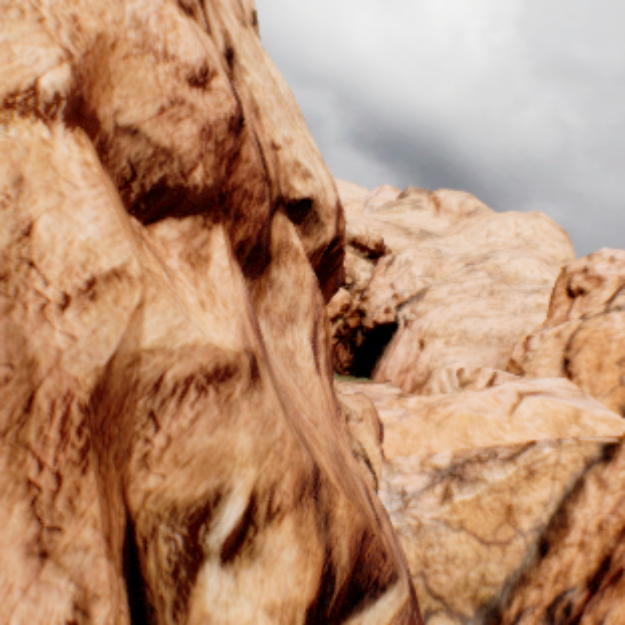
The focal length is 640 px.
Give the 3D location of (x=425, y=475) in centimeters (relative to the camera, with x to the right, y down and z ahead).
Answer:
(317, 438, 1790)

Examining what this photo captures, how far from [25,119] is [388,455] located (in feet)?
70.2

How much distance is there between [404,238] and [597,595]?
44.0 meters

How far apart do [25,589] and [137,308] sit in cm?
148

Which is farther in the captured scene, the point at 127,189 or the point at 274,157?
the point at 274,157

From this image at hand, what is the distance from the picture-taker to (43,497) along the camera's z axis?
9.48 ft

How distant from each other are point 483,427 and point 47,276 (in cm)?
2154

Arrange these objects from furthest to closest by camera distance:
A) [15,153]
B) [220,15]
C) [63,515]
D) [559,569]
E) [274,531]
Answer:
[559,569] > [220,15] > [274,531] > [15,153] > [63,515]

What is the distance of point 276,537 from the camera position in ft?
15.4

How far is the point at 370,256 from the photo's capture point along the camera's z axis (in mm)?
45954

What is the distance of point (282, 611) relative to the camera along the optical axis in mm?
4672

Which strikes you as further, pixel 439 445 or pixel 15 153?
pixel 439 445

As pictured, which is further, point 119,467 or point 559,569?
point 559,569

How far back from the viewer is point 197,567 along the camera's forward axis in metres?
4.05

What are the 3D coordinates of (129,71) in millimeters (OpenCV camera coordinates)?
(-1184, -1605, 4260)

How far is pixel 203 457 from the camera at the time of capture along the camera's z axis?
4.13m

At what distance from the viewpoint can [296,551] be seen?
4.90m

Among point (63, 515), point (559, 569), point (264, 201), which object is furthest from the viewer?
point (559, 569)

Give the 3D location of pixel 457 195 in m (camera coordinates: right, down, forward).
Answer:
(14.66, -11.85, 62.39)

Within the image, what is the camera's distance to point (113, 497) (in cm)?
342

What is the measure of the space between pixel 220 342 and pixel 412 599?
3980 mm

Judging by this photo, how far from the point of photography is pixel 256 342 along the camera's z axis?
499 centimetres

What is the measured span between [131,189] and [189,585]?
245 cm
